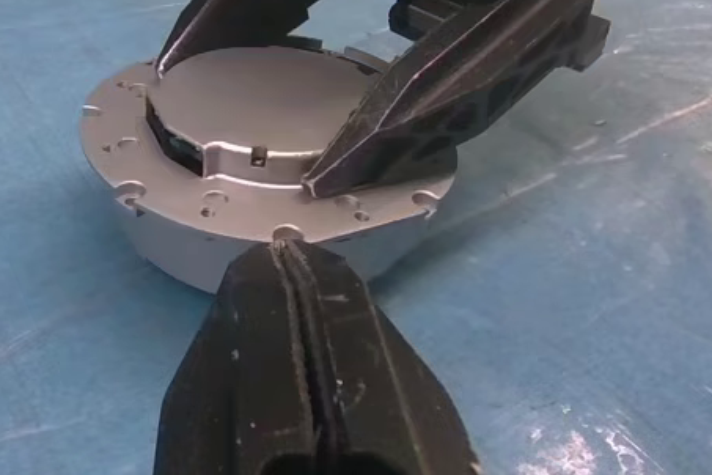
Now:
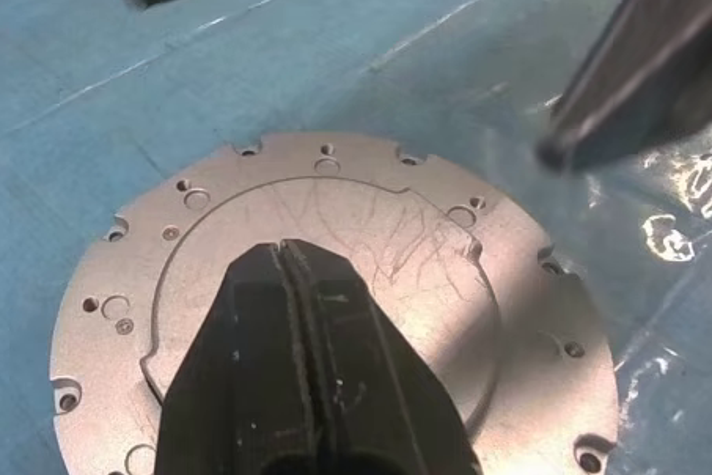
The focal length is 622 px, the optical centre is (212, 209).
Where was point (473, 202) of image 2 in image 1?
moved
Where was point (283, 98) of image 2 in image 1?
hidden
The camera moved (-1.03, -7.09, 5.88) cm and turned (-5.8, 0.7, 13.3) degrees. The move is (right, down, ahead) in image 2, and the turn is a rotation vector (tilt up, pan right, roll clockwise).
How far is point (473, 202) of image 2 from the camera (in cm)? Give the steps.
Same point in image 1: it moved, so can't triangulate
Depth ≈ 12.3 cm
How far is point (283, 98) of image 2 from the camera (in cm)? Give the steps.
Same point in image 1: hidden, so can't triangulate
Depth ≈ 20.3 cm
